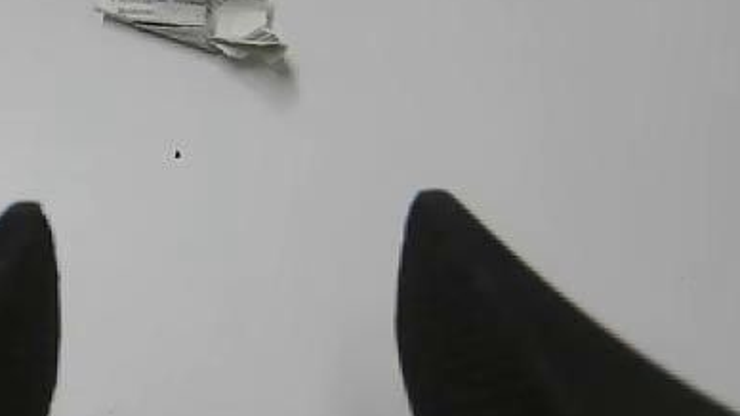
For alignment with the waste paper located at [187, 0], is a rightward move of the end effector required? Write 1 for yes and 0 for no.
0
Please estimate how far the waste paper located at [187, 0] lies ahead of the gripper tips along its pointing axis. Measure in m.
0.264
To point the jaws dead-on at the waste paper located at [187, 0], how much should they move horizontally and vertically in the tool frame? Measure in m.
0.014 left and 0.059 down
